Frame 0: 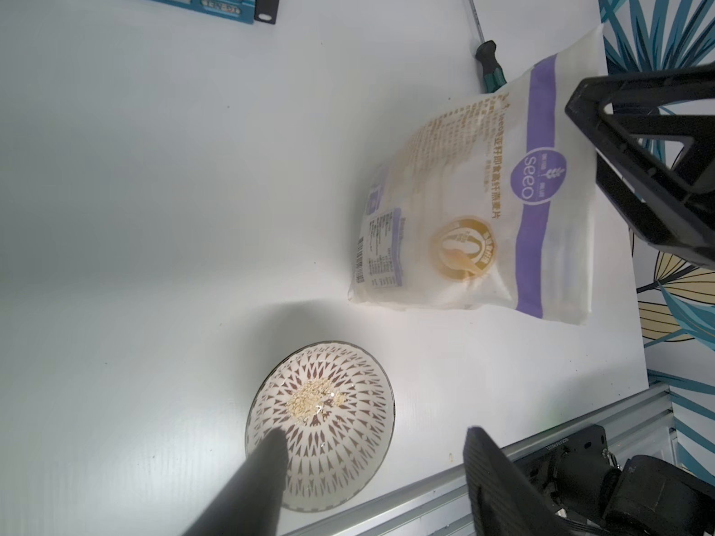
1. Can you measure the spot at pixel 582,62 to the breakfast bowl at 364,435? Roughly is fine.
about 11 in
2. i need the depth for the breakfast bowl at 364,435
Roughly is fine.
about 10 in
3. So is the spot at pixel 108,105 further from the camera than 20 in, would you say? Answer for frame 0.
no
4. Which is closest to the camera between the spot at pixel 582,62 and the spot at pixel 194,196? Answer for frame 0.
the spot at pixel 582,62
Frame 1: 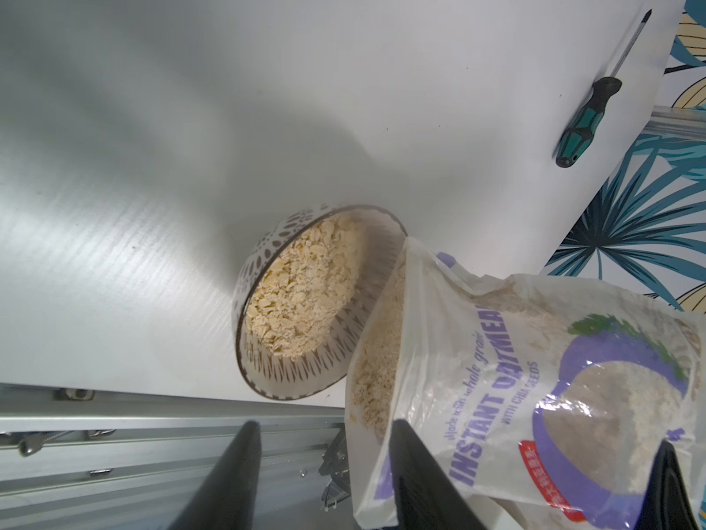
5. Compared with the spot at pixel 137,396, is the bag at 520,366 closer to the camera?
yes
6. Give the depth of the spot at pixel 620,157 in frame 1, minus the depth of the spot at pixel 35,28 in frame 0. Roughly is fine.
16 in
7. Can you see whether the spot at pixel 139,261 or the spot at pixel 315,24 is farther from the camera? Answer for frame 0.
the spot at pixel 315,24
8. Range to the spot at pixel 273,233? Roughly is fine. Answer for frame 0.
about 11 in
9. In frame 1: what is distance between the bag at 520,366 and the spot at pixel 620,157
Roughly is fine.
about 28 in
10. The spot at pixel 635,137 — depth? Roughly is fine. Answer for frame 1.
about 26 in
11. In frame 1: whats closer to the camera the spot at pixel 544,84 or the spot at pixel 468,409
the spot at pixel 468,409
